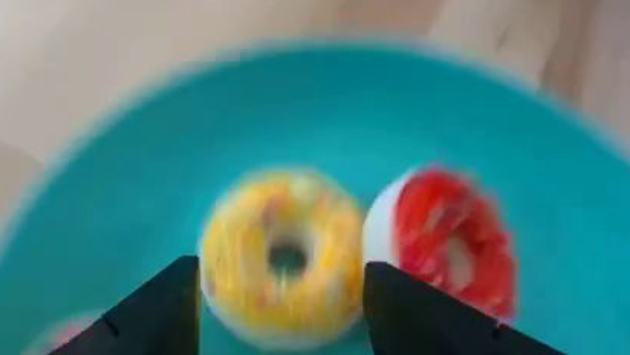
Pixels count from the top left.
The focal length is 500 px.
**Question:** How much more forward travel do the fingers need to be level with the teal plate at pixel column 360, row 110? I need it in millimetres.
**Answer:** 72

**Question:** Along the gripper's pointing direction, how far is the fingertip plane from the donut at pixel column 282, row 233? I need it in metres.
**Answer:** 0.034

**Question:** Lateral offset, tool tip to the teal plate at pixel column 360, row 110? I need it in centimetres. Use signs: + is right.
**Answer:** 2.9

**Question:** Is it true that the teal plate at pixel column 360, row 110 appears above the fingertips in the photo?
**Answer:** yes

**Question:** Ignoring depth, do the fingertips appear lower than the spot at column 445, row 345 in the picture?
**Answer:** no

